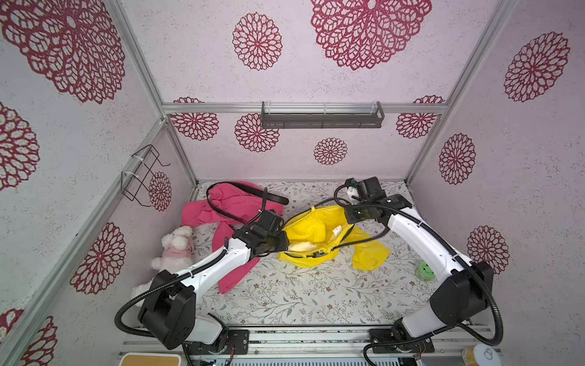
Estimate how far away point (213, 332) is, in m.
0.61
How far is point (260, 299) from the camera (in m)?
0.84
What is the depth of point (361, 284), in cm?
88.2
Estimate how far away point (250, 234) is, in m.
0.62
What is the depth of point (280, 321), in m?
0.80
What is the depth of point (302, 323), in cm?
79.4
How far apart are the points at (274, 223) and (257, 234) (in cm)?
6.0
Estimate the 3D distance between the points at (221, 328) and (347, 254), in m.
0.56
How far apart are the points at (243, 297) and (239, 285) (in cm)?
5.4
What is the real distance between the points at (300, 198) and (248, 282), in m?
0.48
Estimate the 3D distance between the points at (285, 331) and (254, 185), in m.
0.69
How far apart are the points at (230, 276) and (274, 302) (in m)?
0.20
